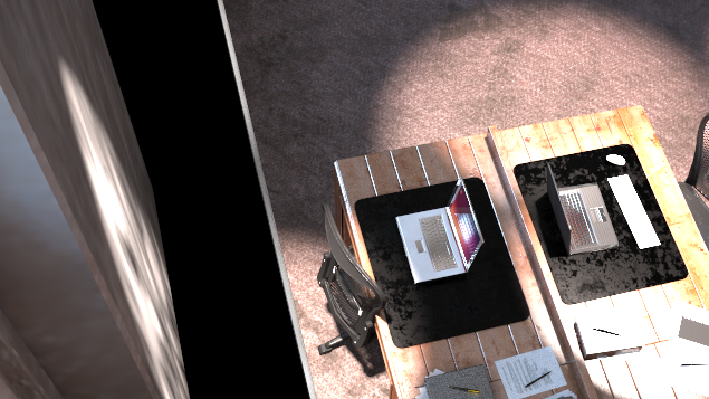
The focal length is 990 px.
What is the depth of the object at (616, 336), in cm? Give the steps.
Opposite edges: (575, 332), (648, 332)
Real size ~ 35.0 cm
Size in pixels = 648 - 575 = 73 px
Depth = focal length * real size / size in pixels = 990 * 35.0 / 73 = 474.7 cm
